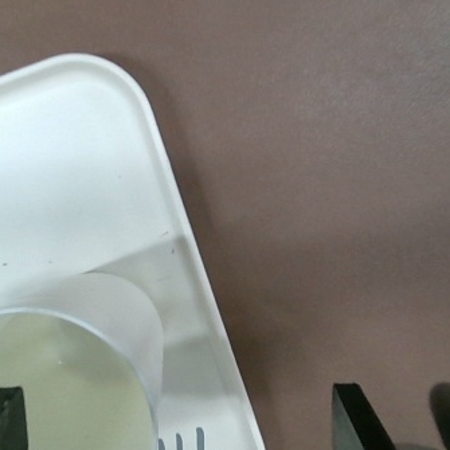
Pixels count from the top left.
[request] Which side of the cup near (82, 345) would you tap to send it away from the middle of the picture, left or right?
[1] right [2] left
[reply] 1
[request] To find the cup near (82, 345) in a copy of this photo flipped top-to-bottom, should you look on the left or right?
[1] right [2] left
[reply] 2
